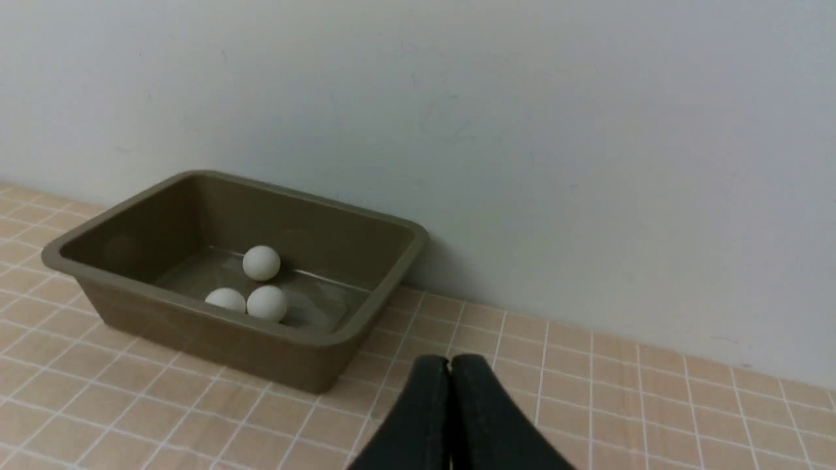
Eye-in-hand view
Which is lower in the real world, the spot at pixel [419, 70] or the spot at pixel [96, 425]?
the spot at pixel [96, 425]
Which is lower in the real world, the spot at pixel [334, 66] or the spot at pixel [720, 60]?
the spot at pixel [334, 66]
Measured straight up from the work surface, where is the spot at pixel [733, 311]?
6 centimetres
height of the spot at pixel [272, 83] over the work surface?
20 centimetres
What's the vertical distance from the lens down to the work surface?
40 centimetres
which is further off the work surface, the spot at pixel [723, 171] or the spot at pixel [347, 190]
the spot at pixel [723, 171]
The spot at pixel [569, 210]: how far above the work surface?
13 centimetres
